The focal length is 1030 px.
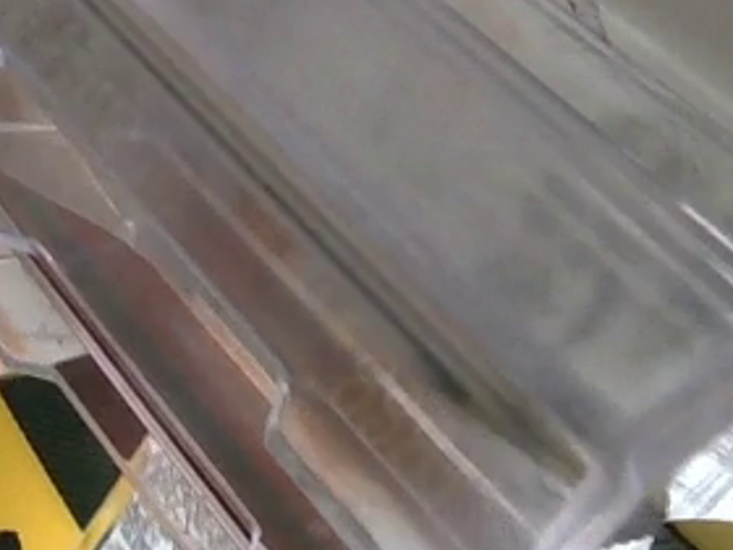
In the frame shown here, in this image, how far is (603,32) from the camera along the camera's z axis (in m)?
0.112

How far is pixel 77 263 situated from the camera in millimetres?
133

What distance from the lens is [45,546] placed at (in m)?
0.170

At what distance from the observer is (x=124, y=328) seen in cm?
13.0

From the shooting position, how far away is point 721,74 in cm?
10.4

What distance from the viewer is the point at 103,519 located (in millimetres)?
179

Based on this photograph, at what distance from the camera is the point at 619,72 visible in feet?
0.370

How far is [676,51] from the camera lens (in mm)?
107
